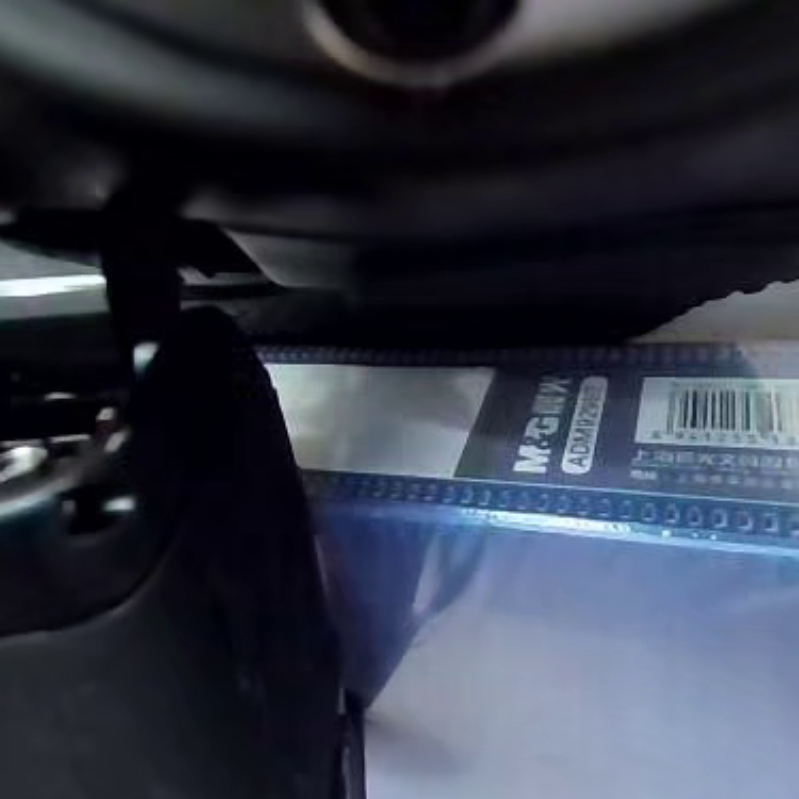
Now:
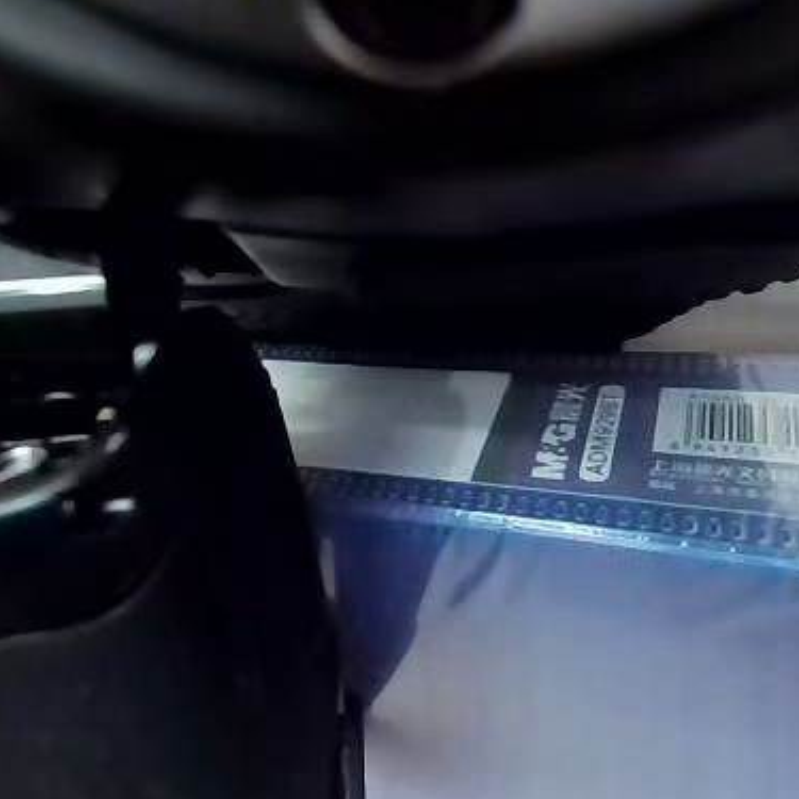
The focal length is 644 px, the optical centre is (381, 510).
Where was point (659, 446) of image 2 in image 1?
moved
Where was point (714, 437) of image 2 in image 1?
moved
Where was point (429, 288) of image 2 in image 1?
on the gripper
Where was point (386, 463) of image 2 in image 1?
moved
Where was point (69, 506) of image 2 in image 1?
on the gripper
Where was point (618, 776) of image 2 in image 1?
out of view
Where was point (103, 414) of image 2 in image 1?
on the gripper
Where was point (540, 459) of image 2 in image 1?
moved
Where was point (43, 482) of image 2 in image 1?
on the gripper
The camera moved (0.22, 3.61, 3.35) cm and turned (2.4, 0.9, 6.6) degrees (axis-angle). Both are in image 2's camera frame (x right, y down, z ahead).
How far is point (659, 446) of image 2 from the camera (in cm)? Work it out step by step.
In image 1: it moved, so can't triangulate
Estimated depth: about 8.0 cm
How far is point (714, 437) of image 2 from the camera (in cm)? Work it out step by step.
In image 1: it moved, so can't triangulate
Estimated depth: about 8.0 cm
